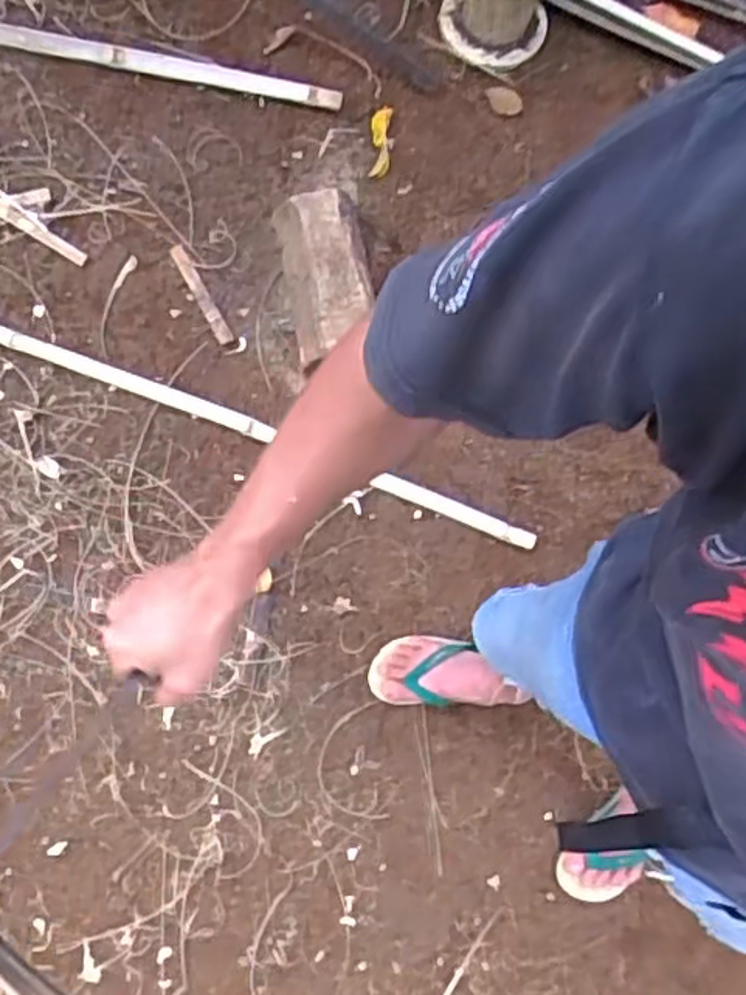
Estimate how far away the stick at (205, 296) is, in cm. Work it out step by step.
Endpoints: (173, 245), (230, 345)
True span ≈ 20.2 cm
Span in the image = sqrt((230 - 173)^2 + (345 - 245)^2) = 115 px
Focal length ≈ 890 px
Depth = focal length * true span / span in the image = 890 * 20.2 / 115 = 156.3 cm
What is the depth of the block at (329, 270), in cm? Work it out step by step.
Endpoints: (291, 195), (322, 360)
True span ≈ 28.0 cm
Span in the image = sqrt((322 - 291)^2 + (360 - 195)^2) = 168 px
Depth = focal length * true span / span in the image = 890 * 28.0 / 168 = 148.3 cm
